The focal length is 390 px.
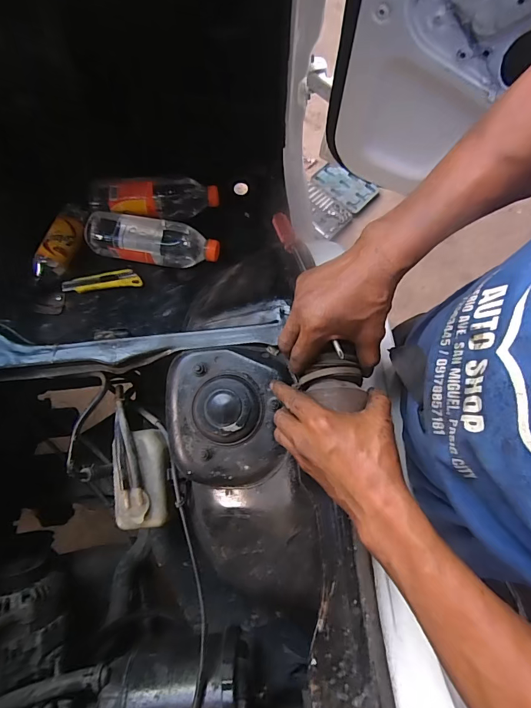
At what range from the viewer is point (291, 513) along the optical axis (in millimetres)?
458

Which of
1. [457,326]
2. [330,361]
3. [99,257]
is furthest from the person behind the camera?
[99,257]

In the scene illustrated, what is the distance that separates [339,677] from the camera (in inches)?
15.97

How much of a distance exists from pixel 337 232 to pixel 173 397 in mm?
1151

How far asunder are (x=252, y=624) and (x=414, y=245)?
0.61m

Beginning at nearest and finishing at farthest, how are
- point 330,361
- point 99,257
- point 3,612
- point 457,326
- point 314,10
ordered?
point 457,326
point 330,361
point 3,612
point 314,10
point 99,257

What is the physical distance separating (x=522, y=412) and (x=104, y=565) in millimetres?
776

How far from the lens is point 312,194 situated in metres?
1.48

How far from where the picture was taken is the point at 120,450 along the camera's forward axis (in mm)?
538

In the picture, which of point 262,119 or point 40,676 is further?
point 262,119

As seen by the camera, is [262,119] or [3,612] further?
[262,119]

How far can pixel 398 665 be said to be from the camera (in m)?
0.41

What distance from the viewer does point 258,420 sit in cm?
47.4

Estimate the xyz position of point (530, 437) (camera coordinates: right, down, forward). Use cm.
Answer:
(15.7, 4.9, 22.9)

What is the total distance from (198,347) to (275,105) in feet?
1.91

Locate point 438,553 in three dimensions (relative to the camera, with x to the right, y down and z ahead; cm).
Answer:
(13.0, 15.0, 29.0)

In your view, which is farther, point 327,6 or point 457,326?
point 327,6

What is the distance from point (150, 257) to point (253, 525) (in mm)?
519

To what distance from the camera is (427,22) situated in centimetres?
53.6

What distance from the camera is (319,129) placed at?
1.60 m

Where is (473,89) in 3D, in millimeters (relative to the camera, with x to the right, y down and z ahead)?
(312, -397, 581)

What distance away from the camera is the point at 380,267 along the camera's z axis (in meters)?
0.35

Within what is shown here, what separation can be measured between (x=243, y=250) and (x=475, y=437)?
59.0 centimetres
